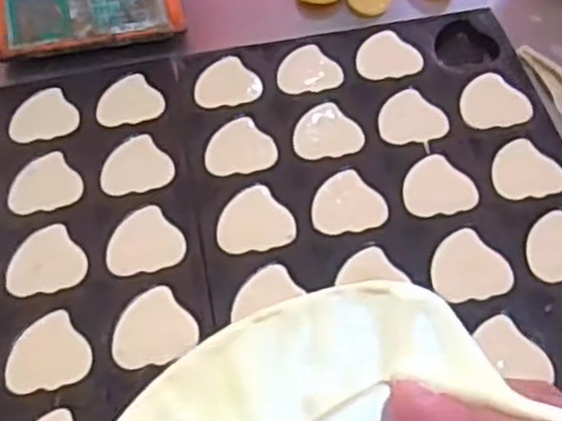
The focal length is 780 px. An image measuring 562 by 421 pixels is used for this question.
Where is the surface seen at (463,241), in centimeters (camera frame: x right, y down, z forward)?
(18.0, 3.0, 75.9)

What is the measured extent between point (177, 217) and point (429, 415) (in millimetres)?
596

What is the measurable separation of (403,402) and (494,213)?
581mm

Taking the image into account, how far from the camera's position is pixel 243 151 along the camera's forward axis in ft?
2.758

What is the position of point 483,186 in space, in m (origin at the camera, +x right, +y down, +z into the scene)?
(0.211, -0.026, 0.802)

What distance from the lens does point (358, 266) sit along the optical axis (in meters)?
0.753

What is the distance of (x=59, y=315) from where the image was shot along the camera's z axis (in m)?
0.749

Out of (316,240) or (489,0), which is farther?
(489,0)

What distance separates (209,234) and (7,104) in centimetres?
31.2

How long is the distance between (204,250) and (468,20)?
17.37 inches

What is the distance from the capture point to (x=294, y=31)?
0.975 metres

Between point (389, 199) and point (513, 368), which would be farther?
point (389, 199)

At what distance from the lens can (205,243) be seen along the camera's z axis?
2.558ft

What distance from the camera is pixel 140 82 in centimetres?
90.7

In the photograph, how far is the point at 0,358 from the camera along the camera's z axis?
0.725 meters

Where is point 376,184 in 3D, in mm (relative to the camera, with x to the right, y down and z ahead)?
(101, -28, 809)

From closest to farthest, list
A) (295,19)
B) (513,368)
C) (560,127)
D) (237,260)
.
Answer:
1. (513,368)
2. (237,260)
3. (560,127)
4. (295,19)

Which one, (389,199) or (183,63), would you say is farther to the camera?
(183,63)

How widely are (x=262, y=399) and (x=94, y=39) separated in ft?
2.603

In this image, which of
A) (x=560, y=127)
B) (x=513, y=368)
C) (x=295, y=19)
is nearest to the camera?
(x=513, y=368)

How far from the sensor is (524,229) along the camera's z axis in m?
0.767

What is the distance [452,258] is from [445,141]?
151mm

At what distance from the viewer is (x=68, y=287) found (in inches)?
30.05
